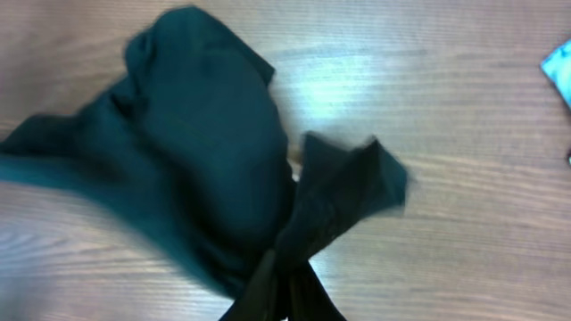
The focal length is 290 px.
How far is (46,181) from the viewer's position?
401 mm

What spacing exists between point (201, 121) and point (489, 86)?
0.332m

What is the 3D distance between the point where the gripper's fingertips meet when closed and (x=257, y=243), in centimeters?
27.3

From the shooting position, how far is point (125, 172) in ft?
1.213

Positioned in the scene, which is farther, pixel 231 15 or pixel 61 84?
pixel 61 84

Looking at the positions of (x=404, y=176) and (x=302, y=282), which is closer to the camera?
(x=302, y=282)

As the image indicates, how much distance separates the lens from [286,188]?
1.154ft

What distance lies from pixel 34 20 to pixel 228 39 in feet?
0.893

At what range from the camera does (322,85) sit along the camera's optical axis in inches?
13.51

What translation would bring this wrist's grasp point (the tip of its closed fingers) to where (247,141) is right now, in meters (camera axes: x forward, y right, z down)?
(0.252, -0.042, -0.056)

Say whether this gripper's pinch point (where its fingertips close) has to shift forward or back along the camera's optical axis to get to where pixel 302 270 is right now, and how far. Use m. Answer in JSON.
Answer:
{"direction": "back", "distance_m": 0.020}

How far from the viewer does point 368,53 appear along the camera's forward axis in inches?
13.06

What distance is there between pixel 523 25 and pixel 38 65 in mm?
595

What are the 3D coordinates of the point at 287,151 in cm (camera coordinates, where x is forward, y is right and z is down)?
(35.1, 0.6, -1.0)

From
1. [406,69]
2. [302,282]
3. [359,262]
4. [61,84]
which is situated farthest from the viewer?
[61,84]

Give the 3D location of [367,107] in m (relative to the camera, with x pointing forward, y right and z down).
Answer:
(0.339, 0.099, -0.061)

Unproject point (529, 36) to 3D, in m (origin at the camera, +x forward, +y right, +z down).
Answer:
(0.308, 0.265, -0.132)

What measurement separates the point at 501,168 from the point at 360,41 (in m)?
0.217

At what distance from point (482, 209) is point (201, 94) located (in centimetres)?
35.9

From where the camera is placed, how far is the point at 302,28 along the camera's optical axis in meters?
0.338

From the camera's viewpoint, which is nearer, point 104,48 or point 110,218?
point 104,48

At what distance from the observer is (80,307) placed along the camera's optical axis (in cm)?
42.7

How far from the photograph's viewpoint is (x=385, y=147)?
0.342 metres

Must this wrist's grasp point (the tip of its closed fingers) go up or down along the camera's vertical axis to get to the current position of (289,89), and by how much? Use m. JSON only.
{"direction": "up", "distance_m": 0.119}

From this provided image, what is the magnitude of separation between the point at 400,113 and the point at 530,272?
24.2cm

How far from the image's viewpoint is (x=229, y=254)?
0.365 m

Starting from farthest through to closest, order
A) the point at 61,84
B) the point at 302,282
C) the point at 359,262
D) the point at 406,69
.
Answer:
the point at 61,84 → the point at 359,262 → the point at 406,69 → the point at 302,282
